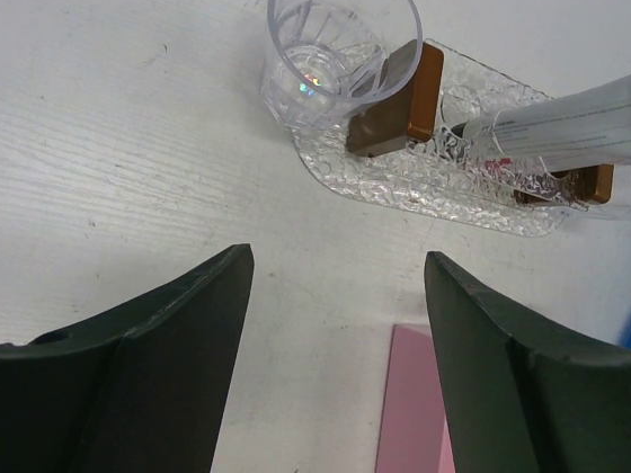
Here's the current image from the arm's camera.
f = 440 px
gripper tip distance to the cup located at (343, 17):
18.9 cm
